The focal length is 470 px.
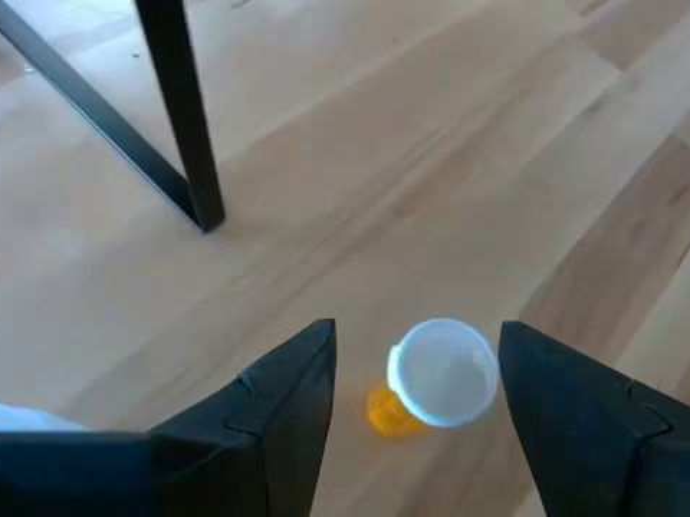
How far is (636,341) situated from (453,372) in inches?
5.05

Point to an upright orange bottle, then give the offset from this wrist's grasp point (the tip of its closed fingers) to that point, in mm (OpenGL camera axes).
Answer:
[427, 381], offset (1, -10, -2)

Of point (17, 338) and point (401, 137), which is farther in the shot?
point (401, 137)

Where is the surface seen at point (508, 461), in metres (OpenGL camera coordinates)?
(0.060, -0.075, -0.165)

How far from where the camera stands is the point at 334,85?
0.23m

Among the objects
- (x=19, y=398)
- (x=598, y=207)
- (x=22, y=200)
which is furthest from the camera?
(x=598, y=207)

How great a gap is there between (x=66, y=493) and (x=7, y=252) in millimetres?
175

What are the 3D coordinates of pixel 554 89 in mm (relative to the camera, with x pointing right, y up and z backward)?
(118, 96, -254)

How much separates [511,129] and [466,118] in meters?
0.02

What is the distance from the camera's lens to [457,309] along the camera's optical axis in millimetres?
189

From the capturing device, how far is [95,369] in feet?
0.54

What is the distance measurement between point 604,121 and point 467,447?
0.639 feet

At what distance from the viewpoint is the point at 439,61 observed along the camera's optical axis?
0.25 m

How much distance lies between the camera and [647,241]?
0.708ft

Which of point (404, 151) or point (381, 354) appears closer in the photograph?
point (381, 354)

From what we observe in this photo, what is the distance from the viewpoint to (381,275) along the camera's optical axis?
0.19 metres

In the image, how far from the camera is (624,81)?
0.872 feet

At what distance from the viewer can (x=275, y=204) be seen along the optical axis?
201 mm
